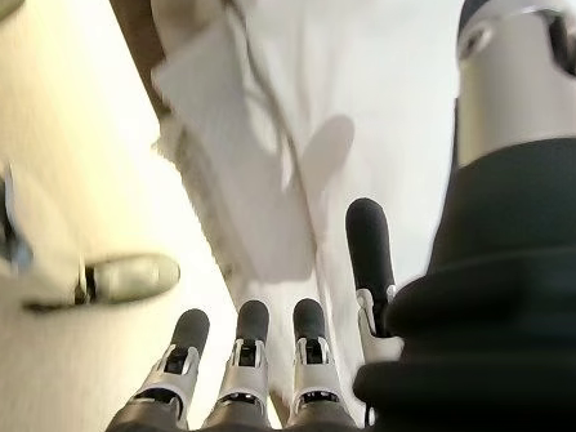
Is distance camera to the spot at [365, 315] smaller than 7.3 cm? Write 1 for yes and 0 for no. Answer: 0
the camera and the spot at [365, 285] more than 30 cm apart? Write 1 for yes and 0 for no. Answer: 0
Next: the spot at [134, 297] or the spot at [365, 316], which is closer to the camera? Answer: spot at [365, 316]
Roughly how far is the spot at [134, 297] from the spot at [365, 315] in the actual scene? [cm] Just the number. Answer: 41.9
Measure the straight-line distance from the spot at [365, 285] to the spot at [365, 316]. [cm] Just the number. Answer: 0.9
